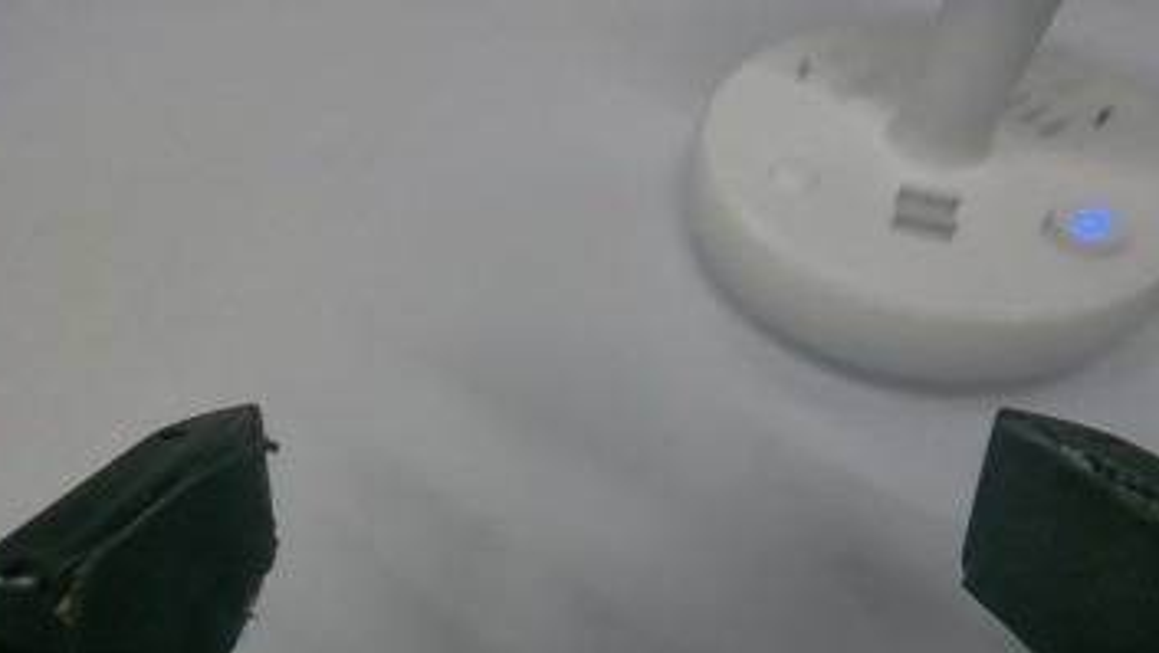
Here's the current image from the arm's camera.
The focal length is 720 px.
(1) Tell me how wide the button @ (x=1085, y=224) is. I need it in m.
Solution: About 0.017 metres.
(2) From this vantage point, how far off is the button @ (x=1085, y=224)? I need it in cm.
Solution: About 15.8 centimetres.
